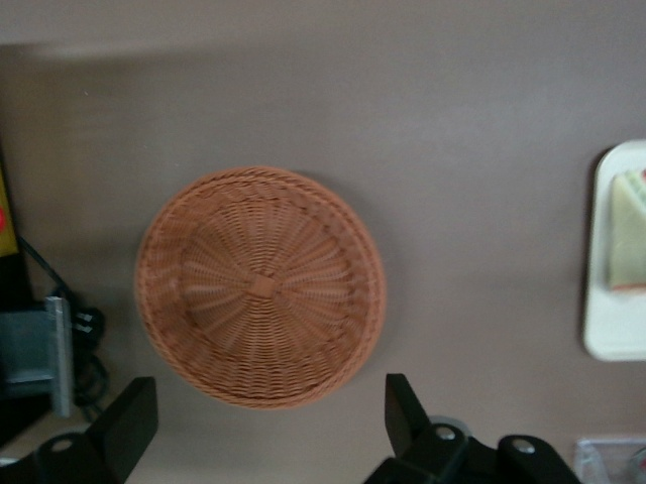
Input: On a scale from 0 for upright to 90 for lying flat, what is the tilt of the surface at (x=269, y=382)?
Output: 33 degrees.
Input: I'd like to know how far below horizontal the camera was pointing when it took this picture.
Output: 79 degrees.
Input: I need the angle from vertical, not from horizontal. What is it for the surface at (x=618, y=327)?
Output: 89 degrees.
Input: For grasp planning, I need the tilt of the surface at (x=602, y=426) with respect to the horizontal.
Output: 0 degrees.
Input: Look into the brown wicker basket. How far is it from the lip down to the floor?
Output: 0.045m.
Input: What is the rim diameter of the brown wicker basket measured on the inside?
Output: 0.272m.
